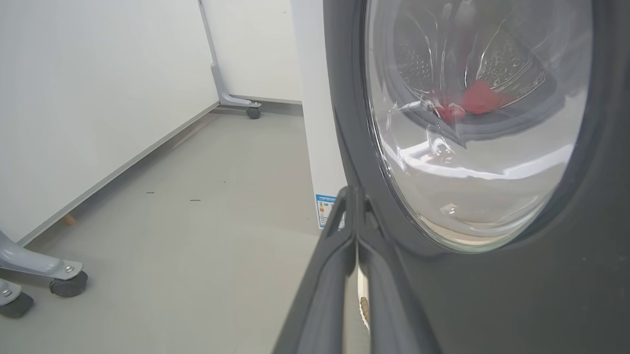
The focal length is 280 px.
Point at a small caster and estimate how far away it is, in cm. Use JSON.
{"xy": [66, 288], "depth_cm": 53.2}
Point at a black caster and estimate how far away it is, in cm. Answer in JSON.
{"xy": [254, 113], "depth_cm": 117.9}
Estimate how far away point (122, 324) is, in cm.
47.9
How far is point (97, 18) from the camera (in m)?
0.71
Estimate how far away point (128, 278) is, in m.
0.56
